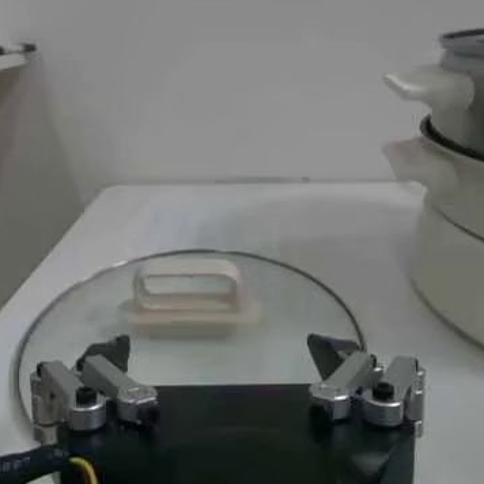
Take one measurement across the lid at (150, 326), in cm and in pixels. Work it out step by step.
Real size ≈ 28.9 cm
Edge pixels: (22, 340), (345, 306)
Apparent size = √((345 - 22)² + (340 - 306)²) = 325 px
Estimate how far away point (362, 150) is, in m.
0.676
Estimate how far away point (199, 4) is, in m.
0.609
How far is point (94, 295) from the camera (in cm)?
44.4
